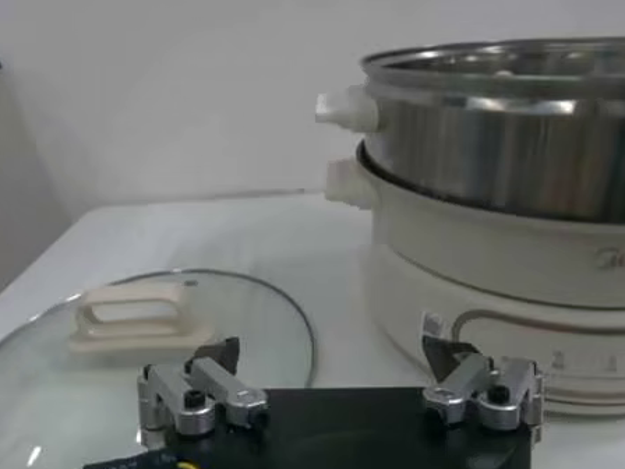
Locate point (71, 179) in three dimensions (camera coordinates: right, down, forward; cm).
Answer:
(-37.1, -8.5, 70.0)

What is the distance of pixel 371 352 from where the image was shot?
1.255 ft

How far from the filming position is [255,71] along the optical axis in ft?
2.118

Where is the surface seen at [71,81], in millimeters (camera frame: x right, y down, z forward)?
(-341, -216, 642)

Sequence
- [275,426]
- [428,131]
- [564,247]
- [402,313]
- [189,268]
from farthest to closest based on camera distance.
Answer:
[189,268] > [402,313] > [428,131] > [564,247] > [275,426]

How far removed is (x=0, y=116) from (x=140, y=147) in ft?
0.657

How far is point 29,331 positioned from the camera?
42.7cm

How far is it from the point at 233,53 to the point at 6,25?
1.003 feet

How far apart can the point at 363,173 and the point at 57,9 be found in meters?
0.520

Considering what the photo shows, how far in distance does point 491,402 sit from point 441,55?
1.202 ft

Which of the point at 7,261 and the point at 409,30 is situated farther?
the point at 7,261

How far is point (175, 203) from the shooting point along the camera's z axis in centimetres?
71.3

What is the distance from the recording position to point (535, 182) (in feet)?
0.794

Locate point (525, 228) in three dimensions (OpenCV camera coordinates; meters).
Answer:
(0.118, -0.003, 0.254)

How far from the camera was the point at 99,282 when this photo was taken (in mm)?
507

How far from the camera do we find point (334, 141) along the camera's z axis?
0.692 metres

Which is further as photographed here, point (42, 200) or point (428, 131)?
point (42, 200)

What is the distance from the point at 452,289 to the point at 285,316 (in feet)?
0.583

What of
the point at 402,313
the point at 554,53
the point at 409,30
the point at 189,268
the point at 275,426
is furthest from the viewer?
the point at 409,30

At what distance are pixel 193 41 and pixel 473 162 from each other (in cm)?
50.1

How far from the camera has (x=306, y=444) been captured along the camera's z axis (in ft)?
0.473

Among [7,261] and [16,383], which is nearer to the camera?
[16,383]

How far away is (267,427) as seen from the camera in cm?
15.2
